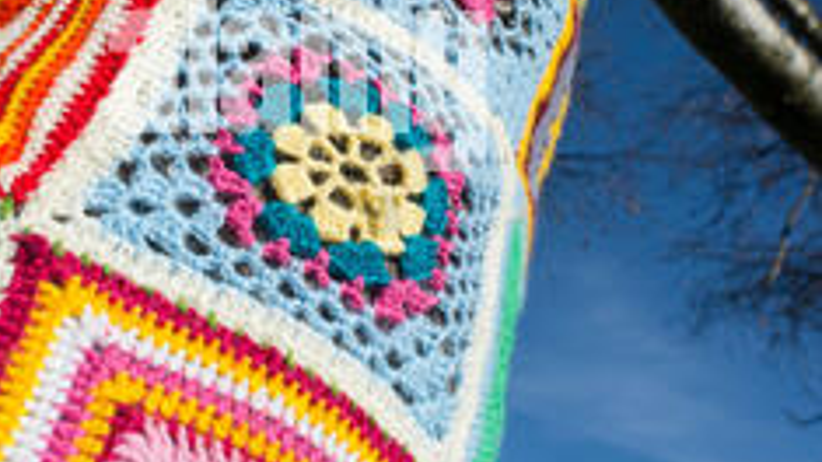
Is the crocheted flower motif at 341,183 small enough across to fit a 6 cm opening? no
